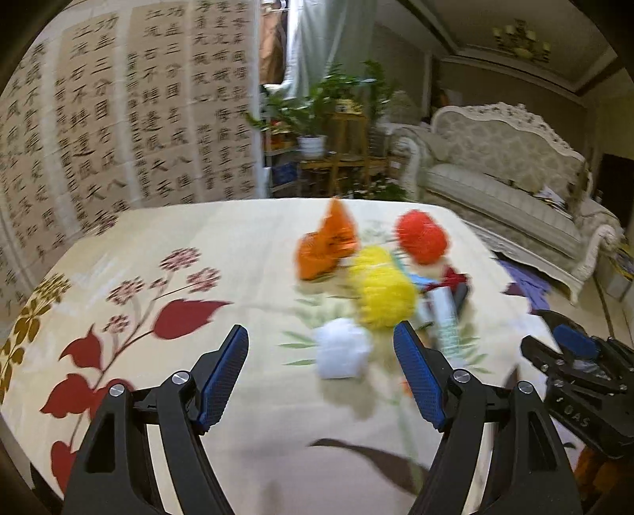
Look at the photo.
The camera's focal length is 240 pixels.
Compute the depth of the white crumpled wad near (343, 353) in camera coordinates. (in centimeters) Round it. About 15 centimetres.
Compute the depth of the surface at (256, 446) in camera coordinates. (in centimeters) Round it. About 12 centimetres.
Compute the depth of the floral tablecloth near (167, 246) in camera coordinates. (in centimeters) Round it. About 31 centimetres.
